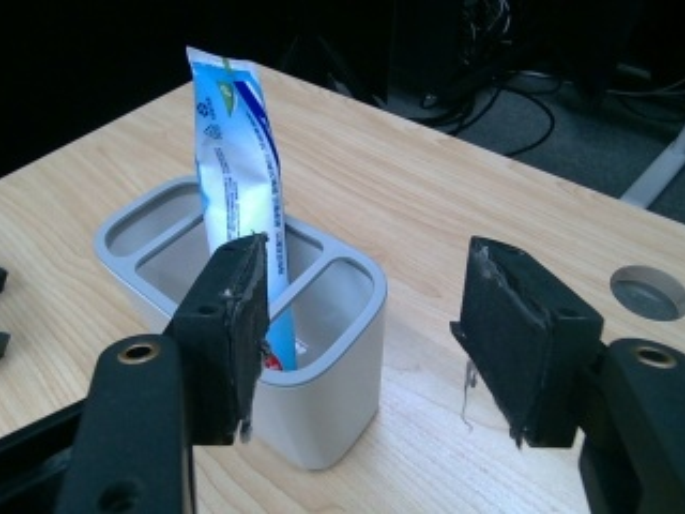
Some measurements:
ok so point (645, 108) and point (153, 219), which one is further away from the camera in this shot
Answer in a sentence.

Of point (645, 108) and point (153, 219), the more distant from the viewpoint is point (645, 108).

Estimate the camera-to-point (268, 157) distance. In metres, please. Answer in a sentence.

Relative to the camera, point (268, 157) sits at a depth of 0.21 m.

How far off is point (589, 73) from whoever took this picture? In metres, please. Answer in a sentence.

The estimated depth of point (589, 73) from the camera is 1.44 m.

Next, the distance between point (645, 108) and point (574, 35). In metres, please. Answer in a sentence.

The segment joining point (645, 108) and point (574, 35) has a length of 0.38 m.

